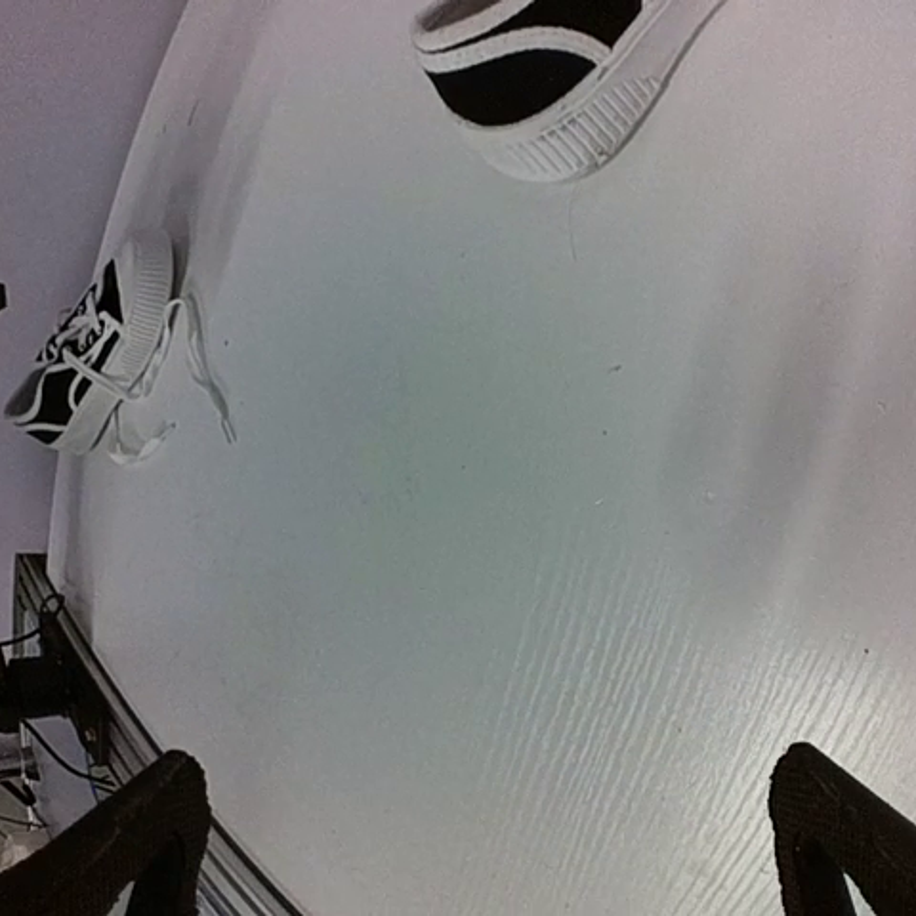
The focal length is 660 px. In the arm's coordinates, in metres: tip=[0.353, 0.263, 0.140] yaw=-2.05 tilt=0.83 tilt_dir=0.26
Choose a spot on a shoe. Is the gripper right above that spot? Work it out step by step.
Shoe: at (548, 84)
Where the gripper would land: (740, 646)
Error right in the image ≈ -0.039 m
Error up in the image ≈ 0.196 m
Image right, in the arm's axes = (cos(yaw), sin(yaw)) = (cos(-2.05), sin(-2.05)) = (-0.461, -0.887)
Image up, in the arm's axes = (-sin(yaw), cos(yaw)) = (0.887, -0.461)
Move = error right * image right + error up * image up = -0.039 * (-0.461, -0.887) + 0.196 * (0.887, -0.461) = (0.192, -0.056) m
Goal = tip + move = (0.353, 0.263) + (0.192, -0.056) = (0.545, 0.207) m
Distance to move = sqrt(0.192^2 + (-0.056)^2) = 0.200 m
Lined up (within 0.02 m)? 0.200 >= 0.02, so no
